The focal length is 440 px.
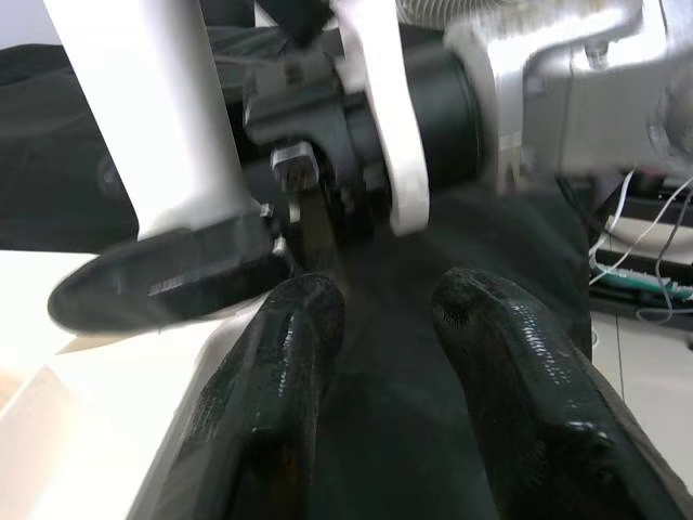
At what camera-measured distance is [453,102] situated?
0.386 feet

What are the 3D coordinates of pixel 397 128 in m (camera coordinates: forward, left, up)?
(0.110, -0.012, 0.033)

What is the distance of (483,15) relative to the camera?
0.115 meters

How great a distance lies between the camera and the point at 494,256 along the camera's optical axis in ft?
0.771

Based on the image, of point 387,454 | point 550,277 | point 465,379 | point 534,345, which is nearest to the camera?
point 534,345

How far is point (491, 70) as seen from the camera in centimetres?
11.2

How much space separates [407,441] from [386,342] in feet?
0.149

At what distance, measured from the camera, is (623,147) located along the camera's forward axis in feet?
0.407

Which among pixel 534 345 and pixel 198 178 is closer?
pixel 534 345

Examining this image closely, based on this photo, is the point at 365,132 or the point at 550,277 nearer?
the point at 365,132

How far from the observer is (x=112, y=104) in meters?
0.119

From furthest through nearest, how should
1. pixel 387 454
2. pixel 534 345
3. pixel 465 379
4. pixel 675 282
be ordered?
pixel 675 282 → pixel 387 454 → pixel 465 379 → pixel 534 345

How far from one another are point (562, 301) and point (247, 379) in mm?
193

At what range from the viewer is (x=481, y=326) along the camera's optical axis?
0.075 meters

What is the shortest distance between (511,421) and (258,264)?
70mm

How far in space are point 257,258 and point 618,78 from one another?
104 mm

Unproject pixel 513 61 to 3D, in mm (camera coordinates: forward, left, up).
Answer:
(112, -42, 51)

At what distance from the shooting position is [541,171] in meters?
0.130

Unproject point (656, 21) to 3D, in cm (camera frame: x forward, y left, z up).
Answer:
(10.8, -7.6, 5.9)

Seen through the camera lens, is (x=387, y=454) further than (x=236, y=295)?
Yes

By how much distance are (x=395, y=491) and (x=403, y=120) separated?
0.122m

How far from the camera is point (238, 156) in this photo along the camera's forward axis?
5.78 inches
